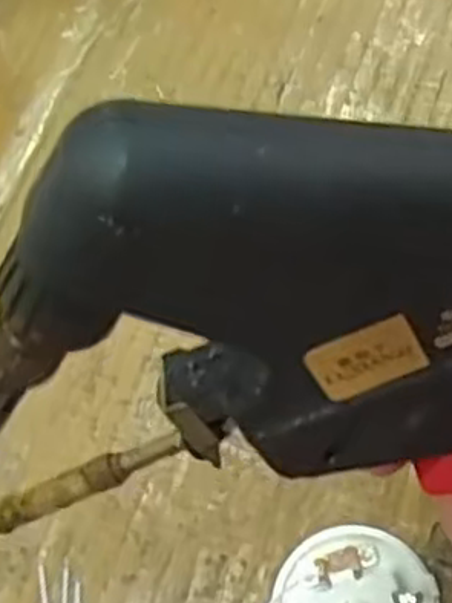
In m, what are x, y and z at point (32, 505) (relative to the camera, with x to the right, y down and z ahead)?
(-0.036, 0.038, 0.183)

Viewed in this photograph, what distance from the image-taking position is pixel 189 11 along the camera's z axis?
294 mm

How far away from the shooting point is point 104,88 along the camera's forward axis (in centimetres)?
28.8

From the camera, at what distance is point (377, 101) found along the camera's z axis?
0.273 m

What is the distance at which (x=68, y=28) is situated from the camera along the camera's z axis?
298 millimetres

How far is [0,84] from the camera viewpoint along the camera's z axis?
0.973 feet

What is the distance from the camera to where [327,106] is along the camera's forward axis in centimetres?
27.5

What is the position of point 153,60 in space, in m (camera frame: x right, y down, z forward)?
(-0.023, -0.076, 0.289)

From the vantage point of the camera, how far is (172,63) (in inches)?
11.34

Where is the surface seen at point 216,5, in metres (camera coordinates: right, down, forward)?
(-0.003, -0.095, 0.293)

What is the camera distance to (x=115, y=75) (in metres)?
0.288

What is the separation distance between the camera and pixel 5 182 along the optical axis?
28.1cm
